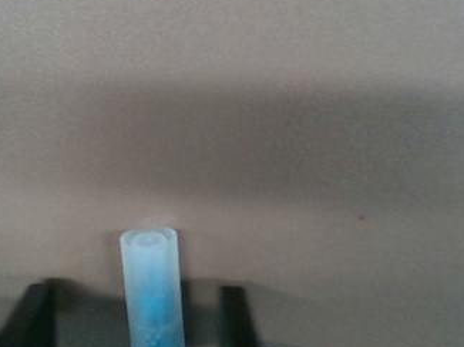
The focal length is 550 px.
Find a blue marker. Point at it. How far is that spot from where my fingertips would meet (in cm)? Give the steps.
Where the fingertips would meet: at (140, 317), depth ≈ 16.4 cm
Blue marker: at (150, 249), depth ≈ 15.1 cm
Forward = object depth − fingertip depth = 15.1 − 16.4 = -1.3 cm
Right of the fingertips ≈ 0.3 cm
Down from the fingertips ≈ -2.4 cm
Distance = √(forward² + right² + down²) = √((-1.3)² + 0.3² + (-2.4)²) = 2.7 cm
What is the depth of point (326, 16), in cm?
14.4
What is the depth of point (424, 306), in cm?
16.0
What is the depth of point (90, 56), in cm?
14.6
